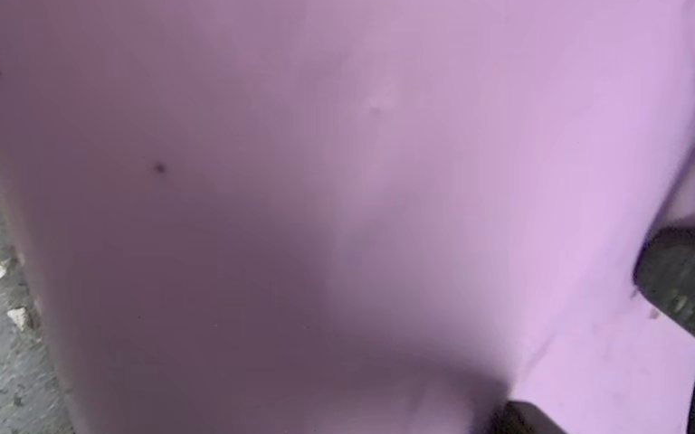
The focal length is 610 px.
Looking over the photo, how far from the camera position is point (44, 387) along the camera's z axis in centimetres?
13.2

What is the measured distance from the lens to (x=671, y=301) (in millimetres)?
136

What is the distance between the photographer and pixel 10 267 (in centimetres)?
11.5

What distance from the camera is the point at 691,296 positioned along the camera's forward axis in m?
0.133
